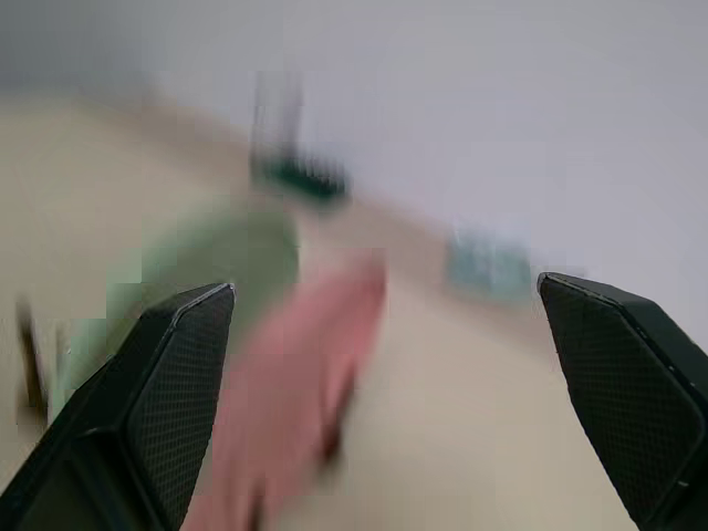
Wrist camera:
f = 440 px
Question: With the point at (154,360) as zero, what's the depth of the point at (581,325)?
Options: 20 millimetres | 10 millimetres
Answer: 20 millimetres

Question: i need the depth for the point at (626,332)
Options: 288 millimetres | 142 millimetres | 70 millimetres | 585 millimetres
Answer: 70 millimetres

Question: Need to know the nearer one: the point at (216,383) or the point at (653,501).
Options: the point at (653,501) | the point at (216,383)
Answer: the point at (653,501)

